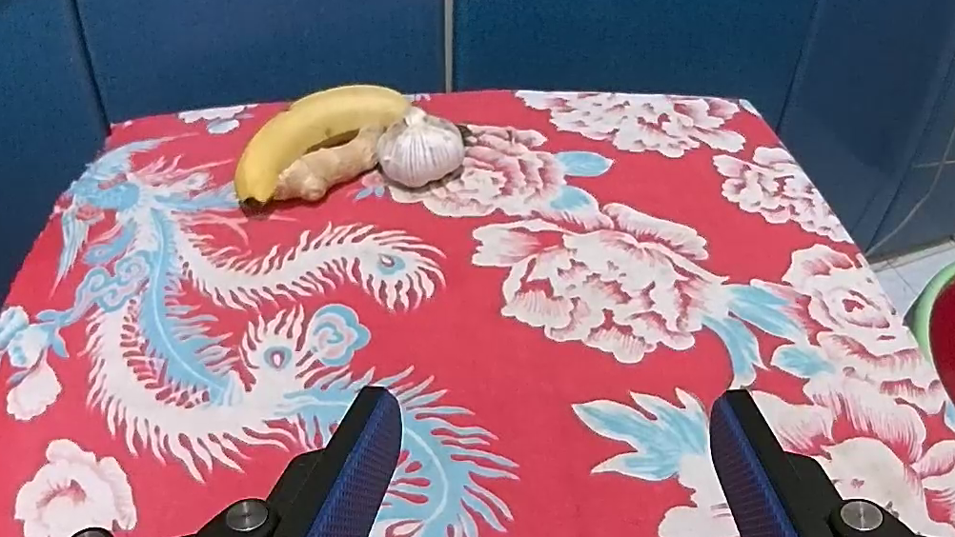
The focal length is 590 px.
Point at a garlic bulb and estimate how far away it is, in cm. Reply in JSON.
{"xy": [422, 156], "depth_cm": 34.6}
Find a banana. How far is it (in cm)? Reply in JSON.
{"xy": [308, 137], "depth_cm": 36.6}
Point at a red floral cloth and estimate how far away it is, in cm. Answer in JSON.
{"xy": [575, 280], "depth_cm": 31.3}
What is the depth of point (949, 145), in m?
0.992
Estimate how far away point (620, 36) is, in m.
0.628
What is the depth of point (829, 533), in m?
0.071
